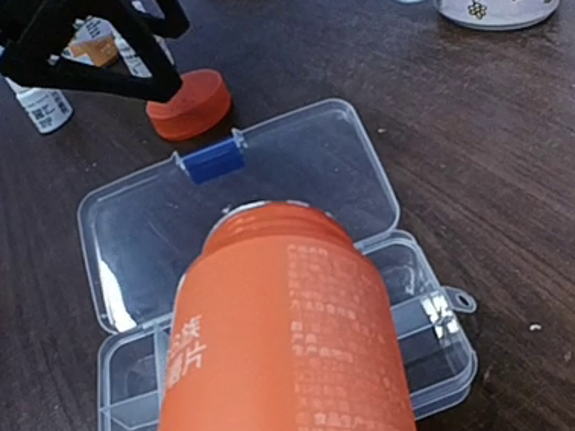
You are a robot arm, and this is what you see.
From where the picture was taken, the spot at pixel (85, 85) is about 8.9 inches away.
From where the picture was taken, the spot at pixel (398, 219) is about 7.6 inches away.
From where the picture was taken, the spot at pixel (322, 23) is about 14.3 inches away.
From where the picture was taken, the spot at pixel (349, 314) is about 3.7 inches away.
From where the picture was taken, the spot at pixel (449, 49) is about 11.5 inches away.
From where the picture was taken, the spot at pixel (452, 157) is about 8.9 inches away.
